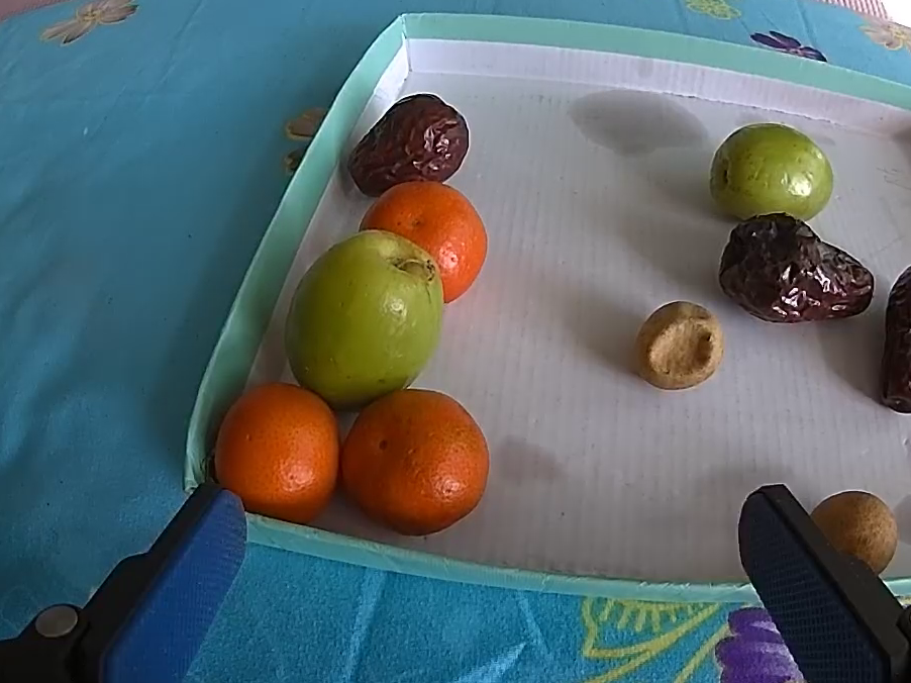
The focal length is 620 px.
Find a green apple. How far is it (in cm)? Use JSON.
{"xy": [365, 312], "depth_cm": 14.4}
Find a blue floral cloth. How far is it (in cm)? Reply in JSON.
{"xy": [33, 226], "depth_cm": 22.9}
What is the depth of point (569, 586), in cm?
13.0
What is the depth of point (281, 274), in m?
0.187
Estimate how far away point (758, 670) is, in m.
0.128
